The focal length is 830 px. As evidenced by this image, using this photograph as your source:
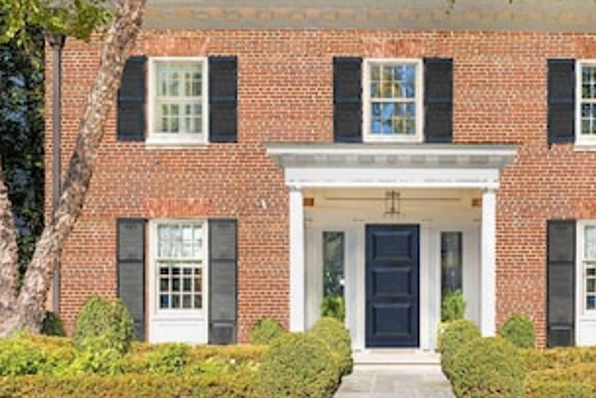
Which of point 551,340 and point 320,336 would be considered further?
point 551,340

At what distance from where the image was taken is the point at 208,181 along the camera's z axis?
54.1ft

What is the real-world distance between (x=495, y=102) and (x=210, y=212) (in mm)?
5918

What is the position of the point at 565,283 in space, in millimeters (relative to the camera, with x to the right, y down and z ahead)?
(5150, 1641, 15725)

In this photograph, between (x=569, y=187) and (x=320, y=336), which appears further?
(x=569, y=187)

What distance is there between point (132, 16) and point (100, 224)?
17.1 feet

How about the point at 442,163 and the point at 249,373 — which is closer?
the point at 249,373

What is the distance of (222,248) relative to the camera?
16444 millimetres

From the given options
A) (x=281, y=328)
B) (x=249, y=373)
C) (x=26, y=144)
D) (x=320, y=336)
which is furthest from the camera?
(x=26, y=144)

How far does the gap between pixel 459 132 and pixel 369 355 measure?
15.2ft

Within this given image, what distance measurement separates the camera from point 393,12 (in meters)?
15.9

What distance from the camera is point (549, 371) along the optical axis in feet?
34.4

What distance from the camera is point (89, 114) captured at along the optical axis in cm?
1311

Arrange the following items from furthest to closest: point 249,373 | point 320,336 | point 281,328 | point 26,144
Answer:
point 26,144, point 281,328, point 320,336, point 249,373

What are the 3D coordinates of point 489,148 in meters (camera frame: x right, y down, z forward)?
(3.35, -0.88, 14.32)

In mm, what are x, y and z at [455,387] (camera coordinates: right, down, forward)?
(1936, 2295, 10229)

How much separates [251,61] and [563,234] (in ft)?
22.8

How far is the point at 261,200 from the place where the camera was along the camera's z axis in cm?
1645

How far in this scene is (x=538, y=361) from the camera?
11905 mm

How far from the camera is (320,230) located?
17.1m

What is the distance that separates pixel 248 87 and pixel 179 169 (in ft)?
6.77

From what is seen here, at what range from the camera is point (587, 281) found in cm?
1585

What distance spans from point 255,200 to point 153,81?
10.2ft
